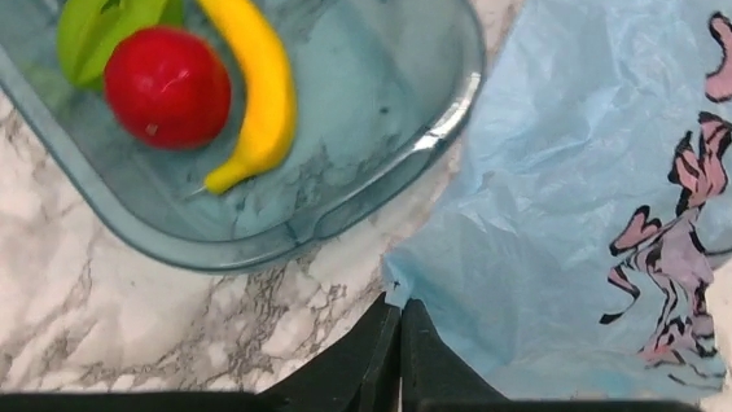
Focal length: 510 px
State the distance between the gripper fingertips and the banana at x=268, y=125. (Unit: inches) Close to 9.1 in.
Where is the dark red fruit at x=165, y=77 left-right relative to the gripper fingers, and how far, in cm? Estimate: 14.1 cm left.
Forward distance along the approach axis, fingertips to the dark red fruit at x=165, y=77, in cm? About 18.3 cm.
